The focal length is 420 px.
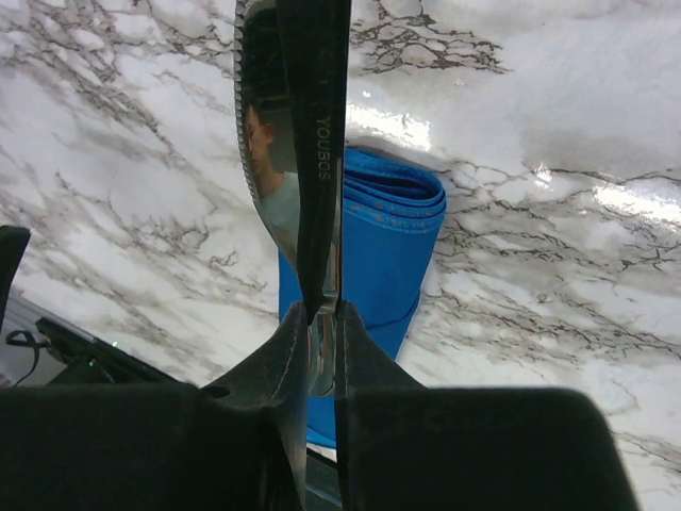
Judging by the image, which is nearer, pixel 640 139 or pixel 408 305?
pixel 640 139

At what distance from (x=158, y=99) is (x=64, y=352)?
1.371 feet

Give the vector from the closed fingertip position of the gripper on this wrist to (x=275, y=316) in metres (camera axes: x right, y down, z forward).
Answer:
(-0.047, 0.026, 0.174)

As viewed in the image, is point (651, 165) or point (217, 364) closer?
point (651, 165)

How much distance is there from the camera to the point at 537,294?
22.1 cm

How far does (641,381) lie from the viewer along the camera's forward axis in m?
0.225

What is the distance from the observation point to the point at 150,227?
0.324 meters

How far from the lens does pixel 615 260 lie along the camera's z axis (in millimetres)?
195

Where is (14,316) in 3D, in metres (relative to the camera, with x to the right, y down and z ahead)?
(-0.438, 0.078, 0.549)

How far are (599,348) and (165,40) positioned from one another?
29.0 cm

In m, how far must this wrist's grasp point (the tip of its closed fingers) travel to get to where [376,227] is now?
0.067

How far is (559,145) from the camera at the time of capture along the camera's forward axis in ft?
0.584

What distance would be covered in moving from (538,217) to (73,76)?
11.60 inches

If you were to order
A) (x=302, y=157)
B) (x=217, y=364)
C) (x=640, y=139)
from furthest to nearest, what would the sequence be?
(x=217, y=364)
(x=640, y=139)
(x=302, y=157)

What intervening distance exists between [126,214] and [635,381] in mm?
362

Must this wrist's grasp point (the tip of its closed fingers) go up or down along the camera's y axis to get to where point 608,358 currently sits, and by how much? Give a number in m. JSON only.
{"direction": "down", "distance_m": 0.035}

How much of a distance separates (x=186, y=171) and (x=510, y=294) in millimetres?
215

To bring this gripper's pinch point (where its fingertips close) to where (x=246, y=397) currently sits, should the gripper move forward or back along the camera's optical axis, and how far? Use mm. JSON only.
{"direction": "back", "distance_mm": 79}

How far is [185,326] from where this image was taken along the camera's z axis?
1.262 ft

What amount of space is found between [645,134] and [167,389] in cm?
19.4

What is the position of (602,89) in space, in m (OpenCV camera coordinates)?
(0.101, -0.065, 0.161)

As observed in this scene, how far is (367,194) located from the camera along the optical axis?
0.197m

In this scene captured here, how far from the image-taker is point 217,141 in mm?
251

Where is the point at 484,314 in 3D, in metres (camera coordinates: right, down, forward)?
(0.082, 0.033, 0.242)

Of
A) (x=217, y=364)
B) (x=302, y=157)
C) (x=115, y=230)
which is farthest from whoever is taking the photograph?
(x=217, y=364)

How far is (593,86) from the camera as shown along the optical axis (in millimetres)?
162

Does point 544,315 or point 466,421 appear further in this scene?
point 544,315
